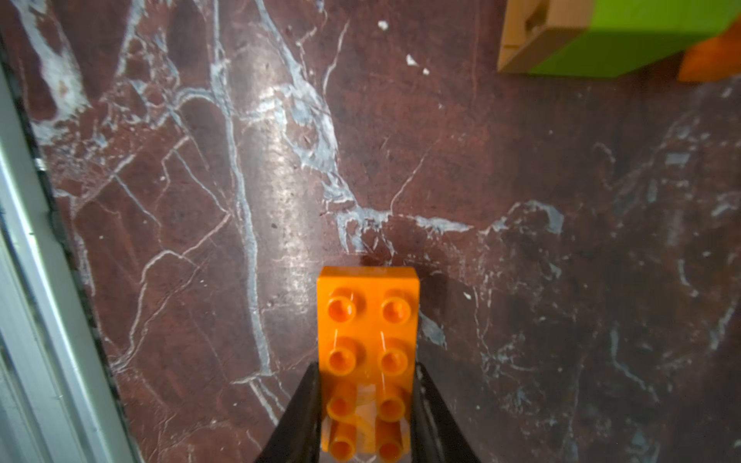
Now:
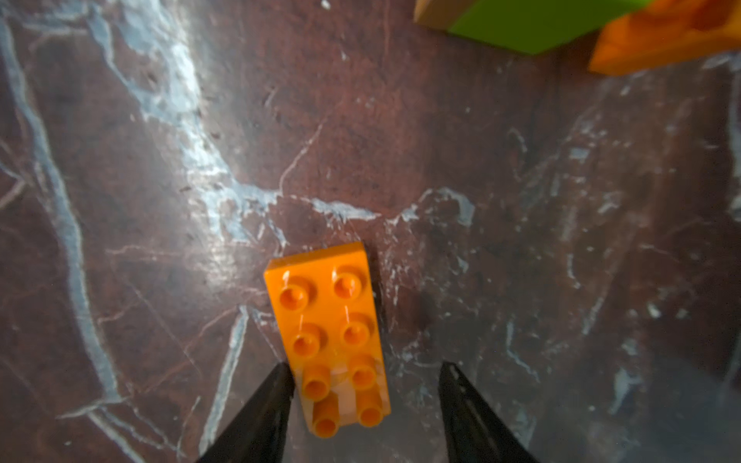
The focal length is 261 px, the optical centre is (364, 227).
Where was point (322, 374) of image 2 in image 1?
moved
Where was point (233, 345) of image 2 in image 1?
hidden
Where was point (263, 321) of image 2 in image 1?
hidden
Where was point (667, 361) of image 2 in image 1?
out of view
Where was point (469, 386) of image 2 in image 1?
on the gripper
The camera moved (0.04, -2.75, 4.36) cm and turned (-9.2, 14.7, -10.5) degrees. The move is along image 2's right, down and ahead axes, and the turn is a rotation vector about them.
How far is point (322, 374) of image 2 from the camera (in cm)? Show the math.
Match in image 1: it moved, so can't triangulate
Depth by eye: about 8.5 cm
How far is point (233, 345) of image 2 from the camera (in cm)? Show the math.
Match in image 1: hidden, so can't triangulate
Depth by eye: about 9.5 cm
